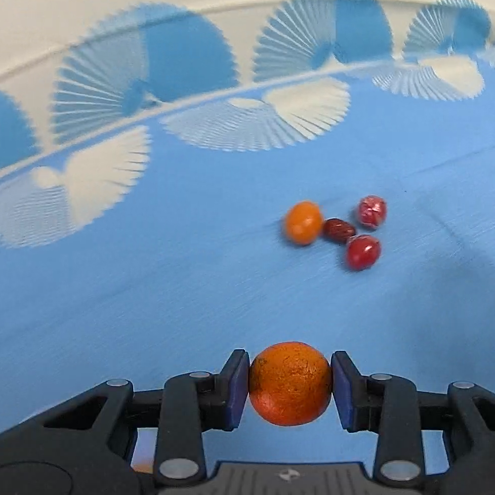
How wide must the gripper open to fit around the oval orange fruit (cm)? about 3.7cm
What is the distance between the camera and the blue bedsheet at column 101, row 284 (cm)? about 33.9cm
From where this photo was taken, how far away is the oval orange fruit (cm)? about 34.3cm
